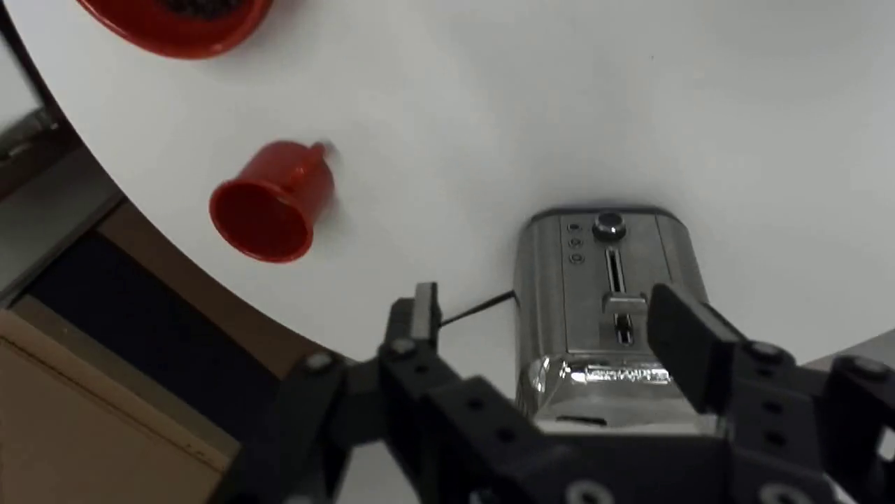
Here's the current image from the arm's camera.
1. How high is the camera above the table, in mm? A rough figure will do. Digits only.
404
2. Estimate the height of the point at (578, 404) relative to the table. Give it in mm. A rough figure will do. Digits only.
179
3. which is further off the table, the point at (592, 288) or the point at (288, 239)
point at (592, 288)
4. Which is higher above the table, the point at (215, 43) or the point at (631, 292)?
point at (631, 292)
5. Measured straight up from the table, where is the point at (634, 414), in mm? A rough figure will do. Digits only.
182
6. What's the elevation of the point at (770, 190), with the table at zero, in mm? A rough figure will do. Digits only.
0
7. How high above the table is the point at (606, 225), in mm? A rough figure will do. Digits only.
43
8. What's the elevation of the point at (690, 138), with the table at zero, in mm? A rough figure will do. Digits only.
0
